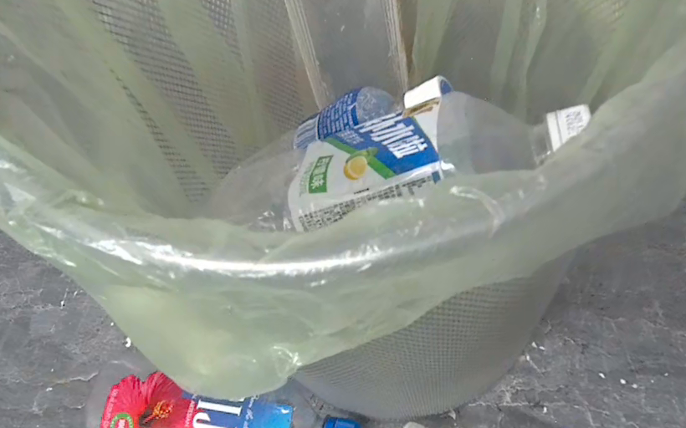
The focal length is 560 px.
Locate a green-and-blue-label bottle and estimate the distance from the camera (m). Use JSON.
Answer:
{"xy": [369, 152], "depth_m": 0.243}

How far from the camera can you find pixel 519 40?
12.23 inches

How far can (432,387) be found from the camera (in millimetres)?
305

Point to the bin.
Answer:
(463, 362)

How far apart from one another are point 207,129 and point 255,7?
0.07 metres

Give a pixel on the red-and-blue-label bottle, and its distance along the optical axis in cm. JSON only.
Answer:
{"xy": [205, 425], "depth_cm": 33.7}

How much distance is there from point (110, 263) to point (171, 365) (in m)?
0.07

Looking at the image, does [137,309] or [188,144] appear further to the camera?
[188,144]

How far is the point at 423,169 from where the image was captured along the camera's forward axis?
0.23 m

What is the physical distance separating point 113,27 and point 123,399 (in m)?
0.21

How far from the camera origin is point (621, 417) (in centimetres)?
35.4

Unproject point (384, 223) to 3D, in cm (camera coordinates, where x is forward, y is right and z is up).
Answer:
(12.8, 1.0, -0.3)

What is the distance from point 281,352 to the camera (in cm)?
17.6

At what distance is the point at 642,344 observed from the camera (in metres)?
0.37

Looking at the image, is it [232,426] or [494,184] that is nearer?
[494,184]

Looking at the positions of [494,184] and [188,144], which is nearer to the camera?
[494,184]

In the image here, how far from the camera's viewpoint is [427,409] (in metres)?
0.34

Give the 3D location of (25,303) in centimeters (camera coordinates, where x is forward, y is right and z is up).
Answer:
(48.3, -26.5, -7.2)

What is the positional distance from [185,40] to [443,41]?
147mm

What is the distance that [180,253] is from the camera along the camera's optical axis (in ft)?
0.44
